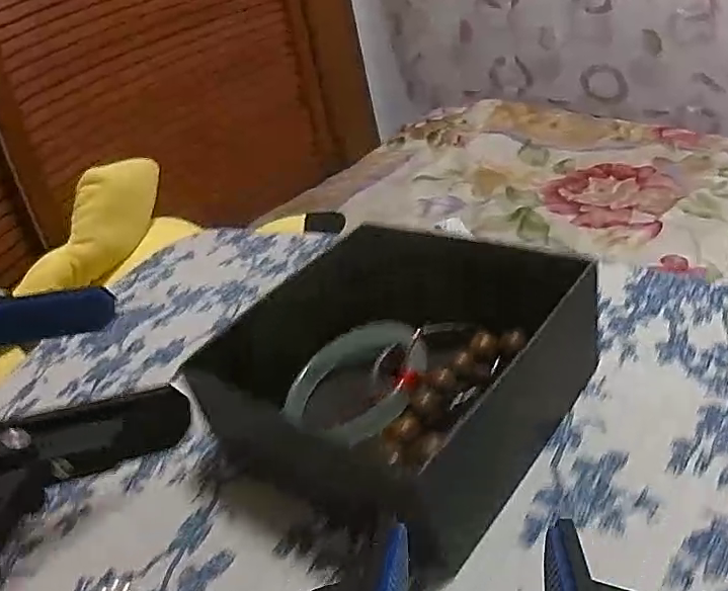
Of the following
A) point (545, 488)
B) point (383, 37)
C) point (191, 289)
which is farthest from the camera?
point (383, 37)

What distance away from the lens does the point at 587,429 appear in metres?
0.242

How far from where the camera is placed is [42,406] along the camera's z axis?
37.7 centimetres

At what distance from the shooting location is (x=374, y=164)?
1330 millimetres

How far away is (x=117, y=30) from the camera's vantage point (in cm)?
94.8

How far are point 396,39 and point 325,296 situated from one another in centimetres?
219.0

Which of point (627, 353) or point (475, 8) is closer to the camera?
point (627, 353)

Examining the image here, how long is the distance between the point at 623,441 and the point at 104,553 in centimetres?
23.5

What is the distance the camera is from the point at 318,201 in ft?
3.838

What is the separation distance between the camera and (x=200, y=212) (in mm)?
1166

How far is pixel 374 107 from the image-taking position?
2.281 m

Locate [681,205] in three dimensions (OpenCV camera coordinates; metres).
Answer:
(0.537, -0.169, 0.971)

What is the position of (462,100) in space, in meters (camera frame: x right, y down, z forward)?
(0.345, -0.741, 2.260)

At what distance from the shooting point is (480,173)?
1205 mm

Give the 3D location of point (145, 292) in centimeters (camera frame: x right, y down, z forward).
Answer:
(-17.3, -0.6, 47.4)

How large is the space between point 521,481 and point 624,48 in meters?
1.980

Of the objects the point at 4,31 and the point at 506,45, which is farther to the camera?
the point at 506,45

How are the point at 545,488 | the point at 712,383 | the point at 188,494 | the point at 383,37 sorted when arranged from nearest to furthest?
the point at 545,488
the point at 712,383
the point at 188,494
the point at 383,37

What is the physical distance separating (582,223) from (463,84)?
4.609 feet

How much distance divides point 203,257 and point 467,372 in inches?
12.04

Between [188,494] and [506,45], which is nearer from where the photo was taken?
[188,494]

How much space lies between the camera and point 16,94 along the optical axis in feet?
2.672

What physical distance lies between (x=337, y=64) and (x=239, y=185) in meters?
0.422
